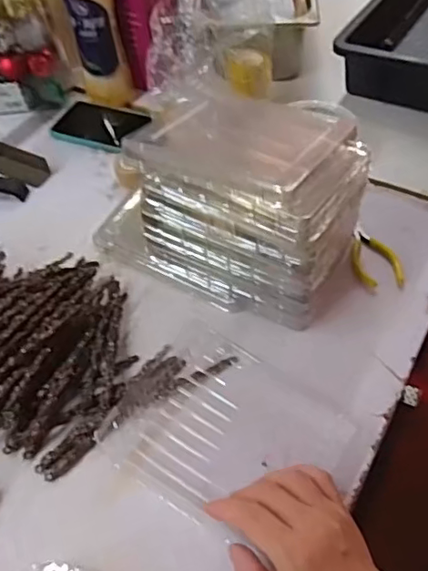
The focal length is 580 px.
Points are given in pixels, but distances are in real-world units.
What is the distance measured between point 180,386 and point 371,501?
2.416ft

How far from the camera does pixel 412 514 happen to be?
1.074 m

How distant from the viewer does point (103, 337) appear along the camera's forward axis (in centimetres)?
56.4

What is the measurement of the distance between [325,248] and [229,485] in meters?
0.222

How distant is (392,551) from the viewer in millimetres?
1069

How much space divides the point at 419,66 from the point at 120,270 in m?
0.462

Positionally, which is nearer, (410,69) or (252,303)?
(252,303)

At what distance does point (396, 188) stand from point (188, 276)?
0.283 meters

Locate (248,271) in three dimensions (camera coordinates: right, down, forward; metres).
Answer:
(0.034, -0.012, 0.541)

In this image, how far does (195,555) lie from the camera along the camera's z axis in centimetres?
43.6

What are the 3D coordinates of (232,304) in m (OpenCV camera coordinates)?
(0.021, 0.020, 0.584)

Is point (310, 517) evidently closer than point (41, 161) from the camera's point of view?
Yes

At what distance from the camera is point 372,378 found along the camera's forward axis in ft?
1.720

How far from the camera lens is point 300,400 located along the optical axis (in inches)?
20.33

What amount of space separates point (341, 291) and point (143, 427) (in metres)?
0.247

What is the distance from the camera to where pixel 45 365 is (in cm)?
53.3

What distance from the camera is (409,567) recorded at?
3.465 ft

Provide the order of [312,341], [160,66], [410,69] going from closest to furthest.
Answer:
[312,341] < [160,66] < [410,69]

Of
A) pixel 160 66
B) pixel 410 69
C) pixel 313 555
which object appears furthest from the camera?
pixel 410 69

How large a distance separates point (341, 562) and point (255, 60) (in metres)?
0.573

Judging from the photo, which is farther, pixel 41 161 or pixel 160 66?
pixel 41 161

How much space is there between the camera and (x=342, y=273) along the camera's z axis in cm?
61.1

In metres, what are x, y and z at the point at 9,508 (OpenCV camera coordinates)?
(-0.163, 0.182, 0.484)
